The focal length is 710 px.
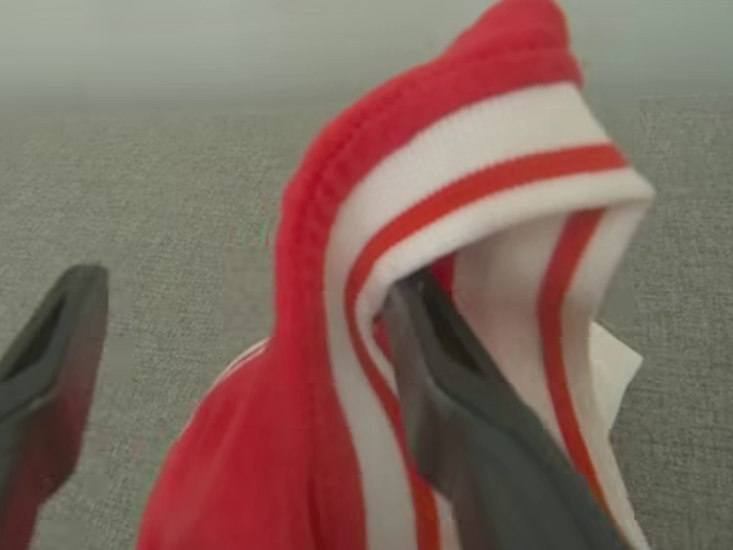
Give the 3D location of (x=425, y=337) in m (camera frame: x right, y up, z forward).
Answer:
(0.007, -0.008, 0.094)

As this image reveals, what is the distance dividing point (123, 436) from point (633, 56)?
305 mm

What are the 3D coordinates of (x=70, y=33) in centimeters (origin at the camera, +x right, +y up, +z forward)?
(-17.1, 14.0, 37.8)

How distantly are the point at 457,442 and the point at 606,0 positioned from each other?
0.318 meters

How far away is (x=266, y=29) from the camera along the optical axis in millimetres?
369

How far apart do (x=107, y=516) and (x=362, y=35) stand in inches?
10.60

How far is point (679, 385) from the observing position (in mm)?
217

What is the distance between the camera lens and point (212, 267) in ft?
0.842

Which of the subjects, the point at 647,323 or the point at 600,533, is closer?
the point at 600,533

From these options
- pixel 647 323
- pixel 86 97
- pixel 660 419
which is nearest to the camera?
pixel 660 419

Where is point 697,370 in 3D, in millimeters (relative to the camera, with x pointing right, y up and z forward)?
(94, -27, 219)

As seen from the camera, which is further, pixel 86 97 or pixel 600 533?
pixel 86 97

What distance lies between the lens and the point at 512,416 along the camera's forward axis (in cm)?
8.4

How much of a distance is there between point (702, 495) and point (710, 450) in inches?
0.52

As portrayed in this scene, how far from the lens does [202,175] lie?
0.300 meters

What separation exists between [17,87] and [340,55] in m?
0.210

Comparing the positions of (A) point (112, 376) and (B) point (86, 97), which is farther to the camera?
(B) point (86, 97)

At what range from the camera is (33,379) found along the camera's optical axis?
0.080 meters

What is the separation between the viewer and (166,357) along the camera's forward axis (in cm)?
22.9

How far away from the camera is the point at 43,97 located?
41.6cm

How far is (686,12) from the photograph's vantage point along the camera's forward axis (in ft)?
1.129

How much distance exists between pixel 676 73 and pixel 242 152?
0.227m

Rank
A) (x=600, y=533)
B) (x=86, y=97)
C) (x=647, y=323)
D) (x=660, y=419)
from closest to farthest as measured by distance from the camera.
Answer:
(x=600, y=533)
(x=660, y=419)
(x=647, y=323)
(x=86, y=97)
